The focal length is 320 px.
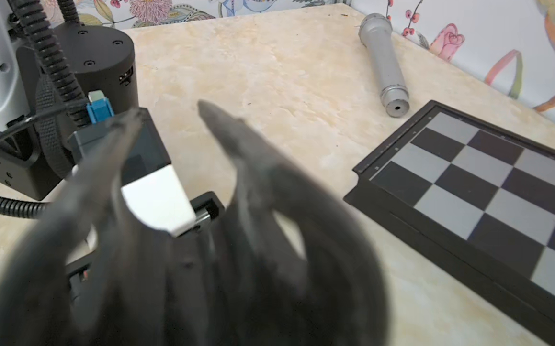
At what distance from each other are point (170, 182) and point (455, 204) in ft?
0.83

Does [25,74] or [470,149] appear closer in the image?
[25,74]

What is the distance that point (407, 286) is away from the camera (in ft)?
0.94

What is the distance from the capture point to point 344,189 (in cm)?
34.5

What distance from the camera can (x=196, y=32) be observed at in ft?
1.87

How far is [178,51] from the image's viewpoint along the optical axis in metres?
0.52

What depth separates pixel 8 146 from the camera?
0.18 m

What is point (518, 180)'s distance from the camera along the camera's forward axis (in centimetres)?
32.0

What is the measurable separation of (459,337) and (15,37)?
0.34 meters

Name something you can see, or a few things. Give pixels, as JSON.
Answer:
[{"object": "clip", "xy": [203, 285]}]

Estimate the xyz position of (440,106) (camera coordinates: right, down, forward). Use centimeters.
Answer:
(16.7, -7.0, 38.5)

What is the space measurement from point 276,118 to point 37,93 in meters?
0.29

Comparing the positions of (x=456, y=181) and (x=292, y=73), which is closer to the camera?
(x=456, y=181)

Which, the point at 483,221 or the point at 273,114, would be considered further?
the point at 273,114

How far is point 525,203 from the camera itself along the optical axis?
0.996 feet

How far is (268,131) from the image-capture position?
0.39 meters

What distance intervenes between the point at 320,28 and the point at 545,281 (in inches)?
18.87

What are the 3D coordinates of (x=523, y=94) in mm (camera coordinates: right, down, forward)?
(324, -106, 516)
